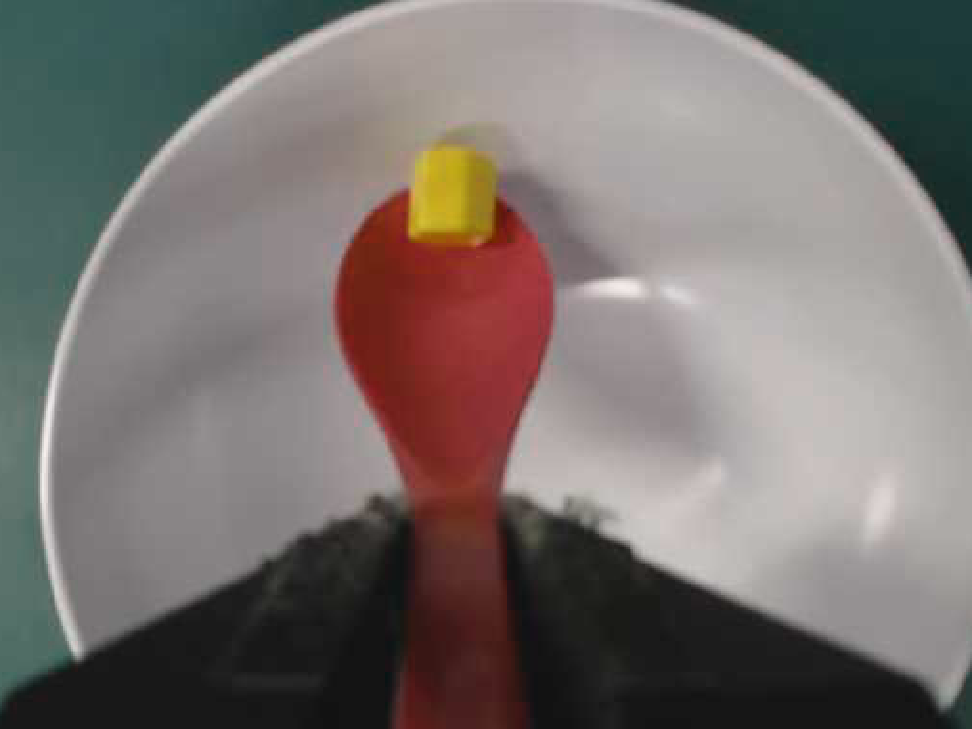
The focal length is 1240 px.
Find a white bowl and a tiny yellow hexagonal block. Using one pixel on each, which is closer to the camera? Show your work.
White bowl: at (772, 385), depth ≈ 23.2 cm
Tiny yellow hexagonal block: at (452, 209), depth ≈ 18.5 cm
Depths: 18.5 < 23.2
Closer: tiny yellow hexagonal block
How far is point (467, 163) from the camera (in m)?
0.187
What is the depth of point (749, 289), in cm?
23.2
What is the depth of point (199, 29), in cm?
28.0
